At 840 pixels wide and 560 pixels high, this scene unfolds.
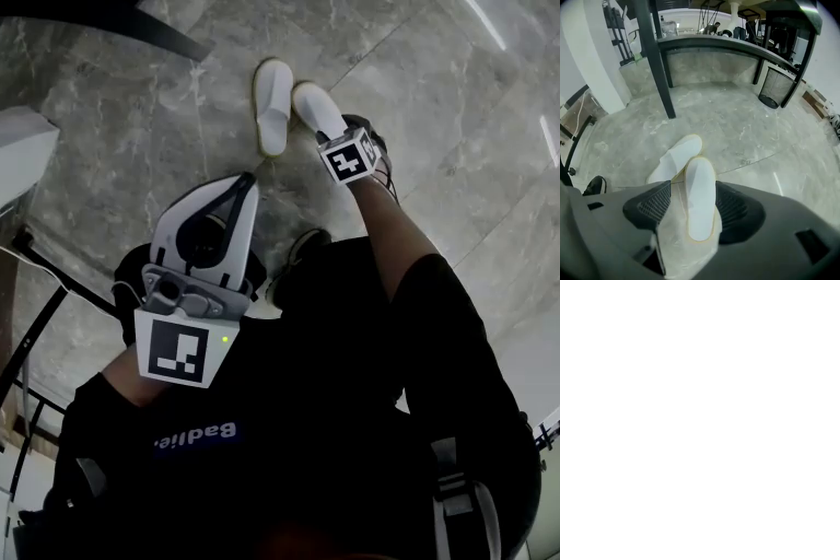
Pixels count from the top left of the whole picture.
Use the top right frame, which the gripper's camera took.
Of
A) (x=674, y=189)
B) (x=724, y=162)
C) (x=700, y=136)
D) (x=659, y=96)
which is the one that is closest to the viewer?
(x=674, y=189)

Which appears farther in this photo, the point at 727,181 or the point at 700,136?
the point at 700,136

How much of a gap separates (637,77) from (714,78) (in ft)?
2.356

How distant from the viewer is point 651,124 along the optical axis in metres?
0.397

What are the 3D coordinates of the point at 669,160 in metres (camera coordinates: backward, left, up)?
(-0.267, 0.106, -0.073)

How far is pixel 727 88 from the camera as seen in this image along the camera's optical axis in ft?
2.166

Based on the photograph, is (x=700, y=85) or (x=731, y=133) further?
(x=700, y=85)

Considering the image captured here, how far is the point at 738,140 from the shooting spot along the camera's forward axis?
0.354 meters

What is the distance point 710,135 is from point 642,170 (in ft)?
1.053

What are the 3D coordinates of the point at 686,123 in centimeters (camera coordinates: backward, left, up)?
(-40.3, 6.6, 8.4)

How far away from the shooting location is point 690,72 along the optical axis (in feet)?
2.053

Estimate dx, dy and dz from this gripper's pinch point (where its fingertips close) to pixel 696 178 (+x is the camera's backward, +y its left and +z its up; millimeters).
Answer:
(-144, -5, -68)

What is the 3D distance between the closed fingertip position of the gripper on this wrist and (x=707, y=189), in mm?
168

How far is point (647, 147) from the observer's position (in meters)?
0.319

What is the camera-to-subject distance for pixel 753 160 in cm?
30.4

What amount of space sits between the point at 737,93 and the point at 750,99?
0.115m

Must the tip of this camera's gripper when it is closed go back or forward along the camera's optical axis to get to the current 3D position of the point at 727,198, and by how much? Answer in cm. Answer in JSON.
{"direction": "back", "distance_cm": 3.2}

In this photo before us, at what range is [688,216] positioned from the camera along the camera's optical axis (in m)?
0.195

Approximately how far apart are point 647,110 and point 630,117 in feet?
0.426

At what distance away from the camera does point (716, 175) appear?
0.888 ft

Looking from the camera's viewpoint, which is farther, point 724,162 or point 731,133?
point 731,133

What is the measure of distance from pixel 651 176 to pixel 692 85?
76.7cm

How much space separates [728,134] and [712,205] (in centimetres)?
28.9

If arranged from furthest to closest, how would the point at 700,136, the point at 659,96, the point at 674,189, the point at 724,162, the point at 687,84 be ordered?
the point at 687,84, the point at 659,96, the point at 700,136, the point at 724,162, the point at 674,189

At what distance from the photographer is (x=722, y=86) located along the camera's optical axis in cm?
68.4

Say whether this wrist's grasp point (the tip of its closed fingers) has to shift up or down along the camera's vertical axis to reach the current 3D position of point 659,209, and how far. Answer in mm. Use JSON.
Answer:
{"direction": "down", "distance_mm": 20}

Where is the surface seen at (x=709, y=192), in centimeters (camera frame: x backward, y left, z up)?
(-23.0, -3.0, -16.2)
